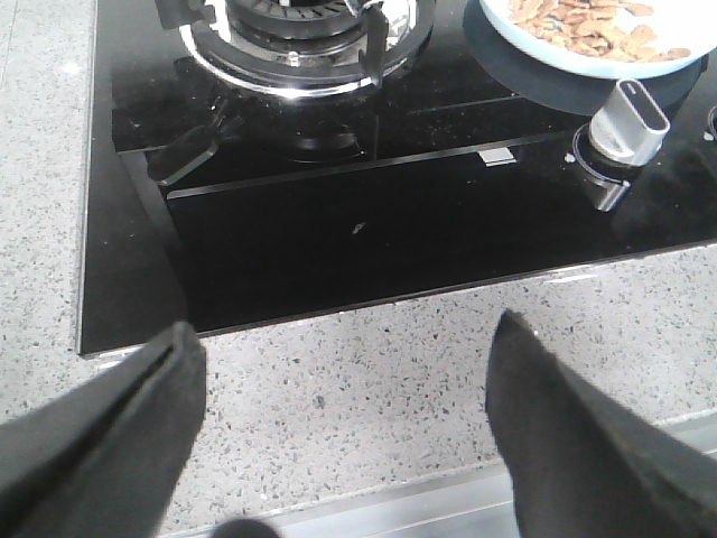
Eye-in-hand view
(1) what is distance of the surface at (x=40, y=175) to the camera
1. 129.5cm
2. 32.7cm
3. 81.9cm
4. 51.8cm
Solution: 2
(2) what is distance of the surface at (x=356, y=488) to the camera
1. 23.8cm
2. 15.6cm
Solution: 1
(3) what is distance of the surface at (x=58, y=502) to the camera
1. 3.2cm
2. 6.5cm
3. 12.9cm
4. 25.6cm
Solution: 2
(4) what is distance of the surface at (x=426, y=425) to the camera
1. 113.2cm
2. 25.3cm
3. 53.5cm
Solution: 2
